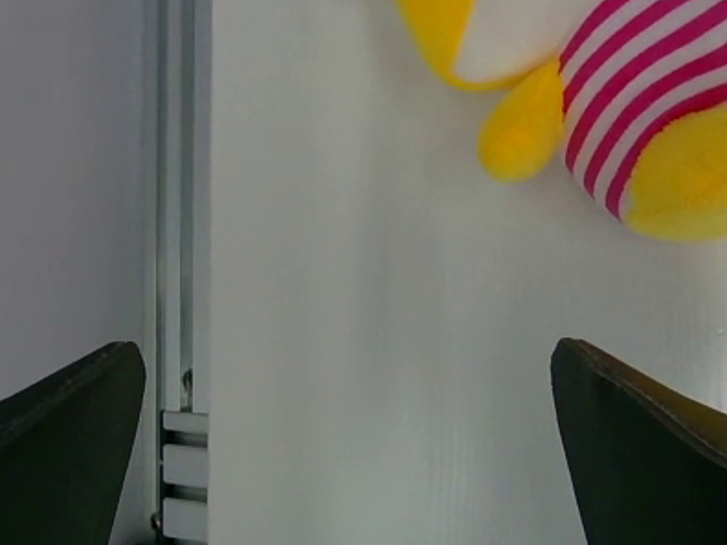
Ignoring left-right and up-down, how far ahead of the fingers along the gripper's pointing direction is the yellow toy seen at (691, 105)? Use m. 0.099 m
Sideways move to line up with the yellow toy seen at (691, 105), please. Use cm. 10.6 cm to the right
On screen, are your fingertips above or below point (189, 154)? below
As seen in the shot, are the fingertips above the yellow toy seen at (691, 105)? no
